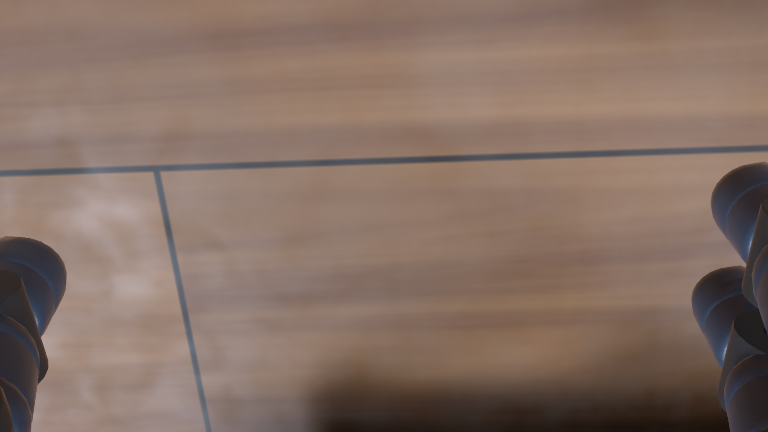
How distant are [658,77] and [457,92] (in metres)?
0.066

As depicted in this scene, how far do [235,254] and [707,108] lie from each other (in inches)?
6.85

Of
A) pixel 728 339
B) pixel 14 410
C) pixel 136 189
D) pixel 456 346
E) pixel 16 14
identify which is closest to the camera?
pixel 14 410

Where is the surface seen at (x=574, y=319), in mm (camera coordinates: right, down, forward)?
(75, 41, 242)

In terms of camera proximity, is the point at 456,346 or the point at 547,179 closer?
the point at 547,179

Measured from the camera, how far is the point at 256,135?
21.1 centimetres

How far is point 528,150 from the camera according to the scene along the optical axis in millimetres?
213

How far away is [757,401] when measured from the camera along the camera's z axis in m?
0.094

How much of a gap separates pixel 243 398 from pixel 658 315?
6.77 inches

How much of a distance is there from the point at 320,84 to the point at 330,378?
0.122m

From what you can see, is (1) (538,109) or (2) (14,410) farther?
(1) (538,109)

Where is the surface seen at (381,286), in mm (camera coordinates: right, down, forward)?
(-1, 27, 236)

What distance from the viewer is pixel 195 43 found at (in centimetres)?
19.9

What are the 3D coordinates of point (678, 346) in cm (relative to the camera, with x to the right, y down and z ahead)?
(11.8, 5.2, 24.7)

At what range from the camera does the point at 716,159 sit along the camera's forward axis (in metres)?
0.214

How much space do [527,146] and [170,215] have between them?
130mm

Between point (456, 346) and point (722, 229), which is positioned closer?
point (722, 229)

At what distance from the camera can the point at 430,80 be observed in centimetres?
20.3

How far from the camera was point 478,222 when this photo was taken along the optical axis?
225 millimetres

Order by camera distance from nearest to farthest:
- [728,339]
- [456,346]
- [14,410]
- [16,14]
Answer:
[14,410], [728,339], [16,14], [456,346]

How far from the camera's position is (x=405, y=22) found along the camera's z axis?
19.6 cm

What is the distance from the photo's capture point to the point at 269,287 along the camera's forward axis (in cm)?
23.6
